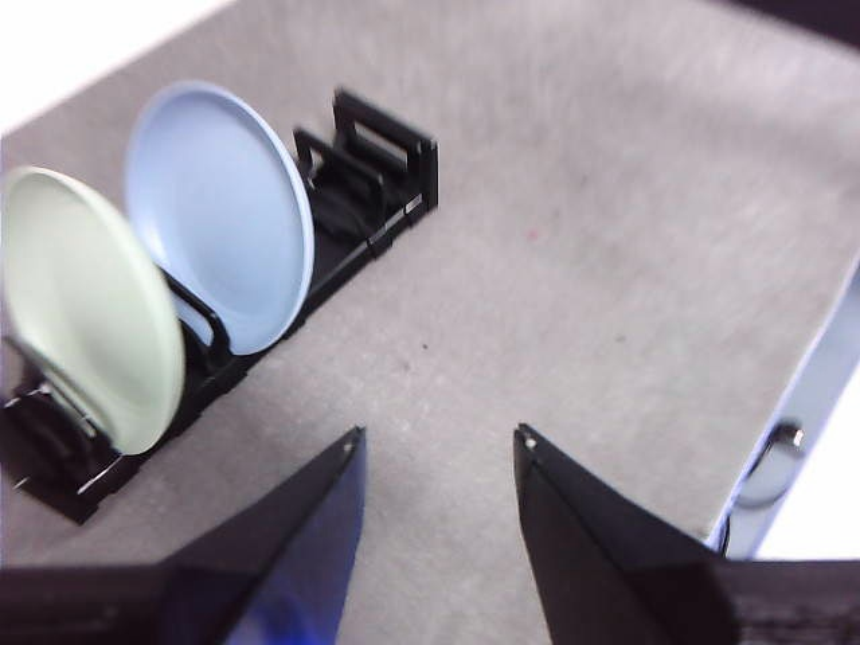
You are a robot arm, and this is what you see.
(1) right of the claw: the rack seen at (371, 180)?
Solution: No.
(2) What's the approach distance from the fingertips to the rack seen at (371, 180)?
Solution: Around 16.6 in to go.
